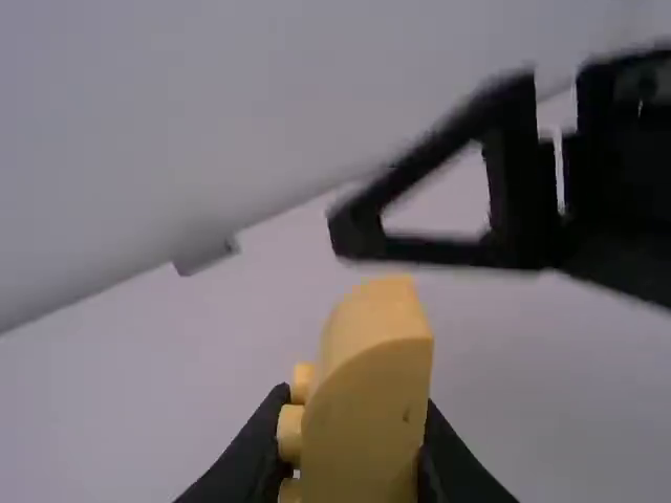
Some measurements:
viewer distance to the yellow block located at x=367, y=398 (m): 0.062
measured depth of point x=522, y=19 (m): 0.544
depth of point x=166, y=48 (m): 0.329
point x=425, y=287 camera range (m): 0.391
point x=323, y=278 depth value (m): 0.402
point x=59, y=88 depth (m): 0.304
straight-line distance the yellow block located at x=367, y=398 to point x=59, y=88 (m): 0.357
